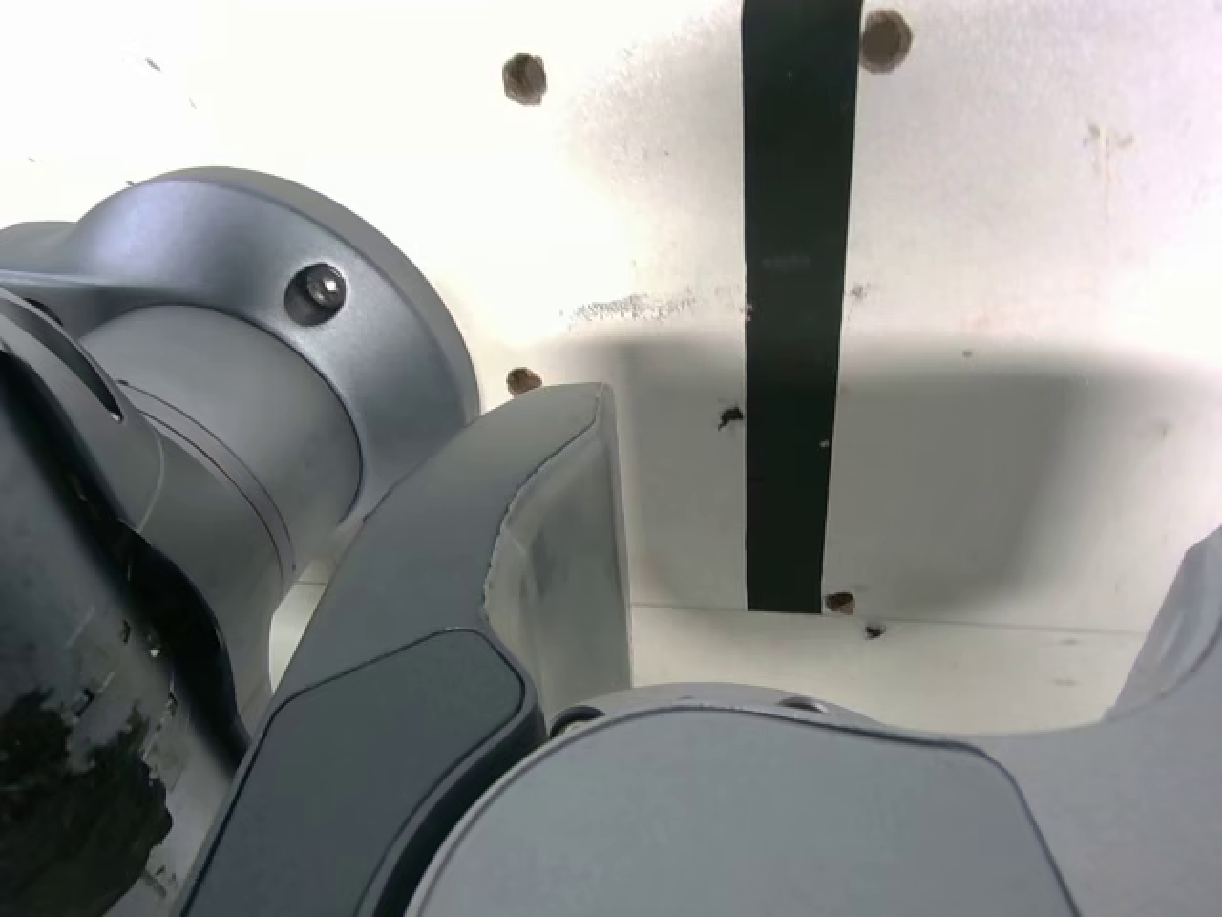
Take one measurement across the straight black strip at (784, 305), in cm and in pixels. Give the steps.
Physical span ≈ 1.9 cm
Edges: (749, 305), (841, 305)
Apparent span = 841 − 749 = 92 px
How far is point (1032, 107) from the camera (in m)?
0.129
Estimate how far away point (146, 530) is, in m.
0.114
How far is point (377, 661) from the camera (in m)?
0.072
